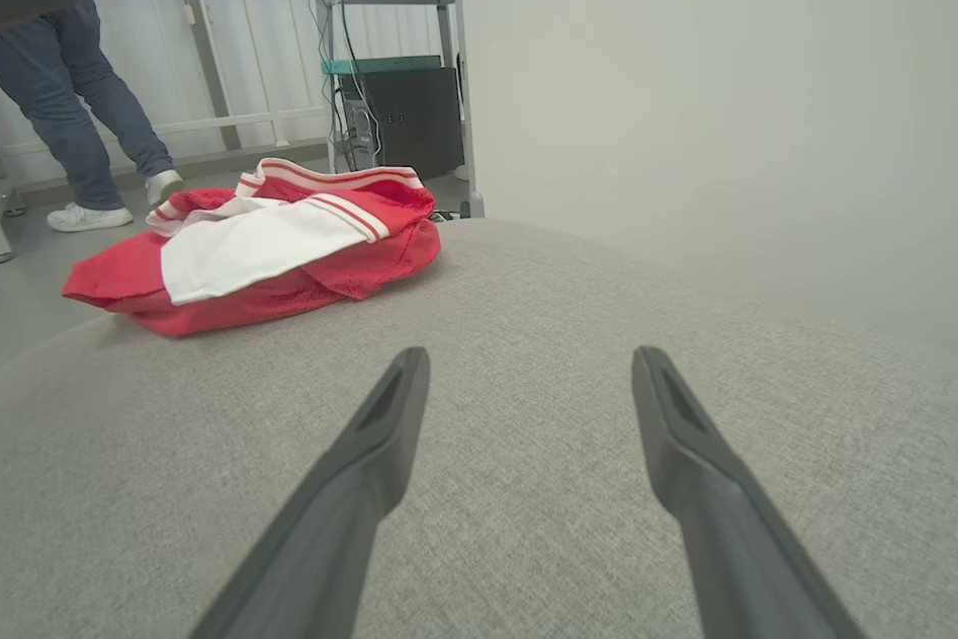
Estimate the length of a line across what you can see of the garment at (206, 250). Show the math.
Physical size ≈ 24.8 cm
Edge pixels: (69, 277), (433, 207)
Size in the image = sqrt((433 - 69)^2 + (277 - 207)^2) = 371 px
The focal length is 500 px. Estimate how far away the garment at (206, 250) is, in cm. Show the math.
Depth = focal length * physical size / size in the image = 500 * 24.8 / 371 = 33.4 cm
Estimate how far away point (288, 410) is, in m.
0.246
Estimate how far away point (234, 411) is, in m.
0.250
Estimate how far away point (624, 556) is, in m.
0.164
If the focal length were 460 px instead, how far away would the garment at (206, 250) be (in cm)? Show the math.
Depth = focal length * physical size / size in the image = 460 * 24.8 / 371 = 30.7 cm
